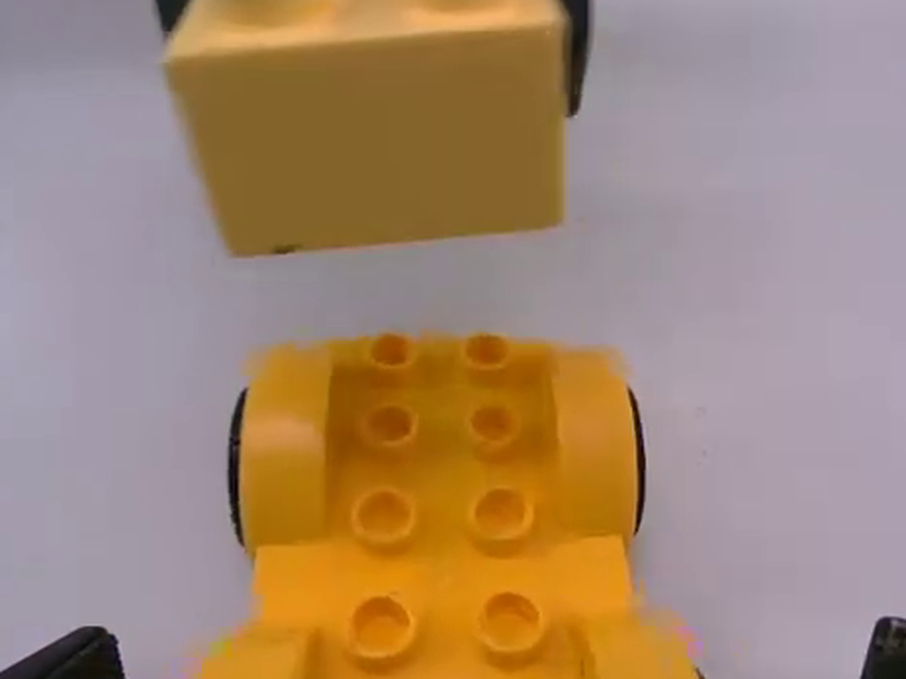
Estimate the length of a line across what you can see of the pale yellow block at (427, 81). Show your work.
Physical size ≈ 3.4 cm
Edge pixels: (169, 81), (568, 81)
Apparent size = 568 − 169 = 399 px
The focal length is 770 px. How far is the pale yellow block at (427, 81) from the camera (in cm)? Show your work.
Depth = focal length × physical size / apparent size = 770 × 3.4 / 399 = 6.6 cm
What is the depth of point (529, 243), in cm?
19.6
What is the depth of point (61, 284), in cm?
17.9
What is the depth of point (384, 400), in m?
0.118
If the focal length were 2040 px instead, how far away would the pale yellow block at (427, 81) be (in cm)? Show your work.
Depth = focal length × physical size / apparent size = 2040 × 3.4 / 399 = 17.4 cm
